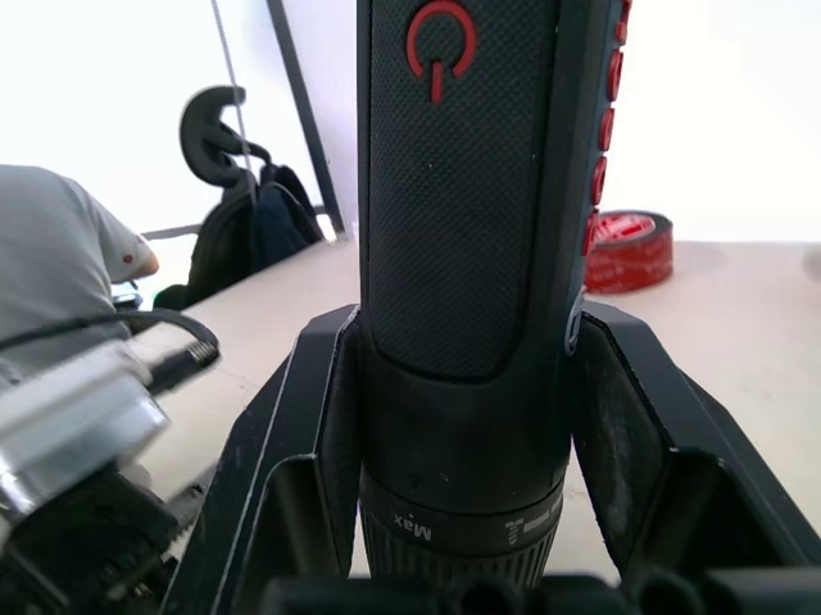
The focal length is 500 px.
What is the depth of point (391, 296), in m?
0.073
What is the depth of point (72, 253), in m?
0.896
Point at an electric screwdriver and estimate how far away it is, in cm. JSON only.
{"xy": [489, 95], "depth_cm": 6.0}
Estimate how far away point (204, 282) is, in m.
0.806
